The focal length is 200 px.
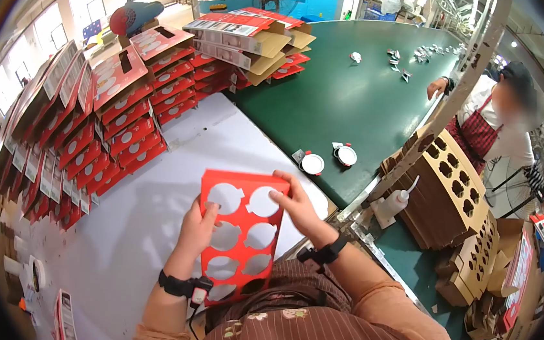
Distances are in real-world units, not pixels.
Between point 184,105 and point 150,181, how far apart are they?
342 millimetres

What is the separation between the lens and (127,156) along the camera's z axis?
1.898ft

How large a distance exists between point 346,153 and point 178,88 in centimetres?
65.9

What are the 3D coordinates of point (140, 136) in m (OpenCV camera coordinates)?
(-0.425, -0.106, 0.532)

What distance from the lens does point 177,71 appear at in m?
0.584

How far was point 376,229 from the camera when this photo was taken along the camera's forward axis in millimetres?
568

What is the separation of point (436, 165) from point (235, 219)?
585 millimetres

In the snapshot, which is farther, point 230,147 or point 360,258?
point 230,147

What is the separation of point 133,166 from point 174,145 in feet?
0.623

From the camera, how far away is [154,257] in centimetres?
49.6

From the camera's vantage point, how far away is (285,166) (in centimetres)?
66.4

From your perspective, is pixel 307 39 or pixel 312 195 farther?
pixel 307 39

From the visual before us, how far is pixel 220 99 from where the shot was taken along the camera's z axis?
83.3 centimetres

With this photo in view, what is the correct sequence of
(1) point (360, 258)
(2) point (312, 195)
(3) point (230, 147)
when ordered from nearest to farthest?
1. (1) point (360, 258)
2. (2) point (312, 195)
3. (3) point (230, 147)

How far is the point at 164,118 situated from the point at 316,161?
0.630 m

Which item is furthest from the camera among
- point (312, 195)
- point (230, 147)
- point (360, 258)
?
point (230, 147)

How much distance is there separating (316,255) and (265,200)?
0.156 meters

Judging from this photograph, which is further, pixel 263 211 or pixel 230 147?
pixel 230 147

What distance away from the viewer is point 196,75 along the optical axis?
0.669 m

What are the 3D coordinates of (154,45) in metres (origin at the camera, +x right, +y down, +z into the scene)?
(-0.393, -0.411, 0.479)

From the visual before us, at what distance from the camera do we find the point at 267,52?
596 mm

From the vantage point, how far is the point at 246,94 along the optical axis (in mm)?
844

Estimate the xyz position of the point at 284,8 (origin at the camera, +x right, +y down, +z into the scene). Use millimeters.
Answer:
(127, -1796, 1669)
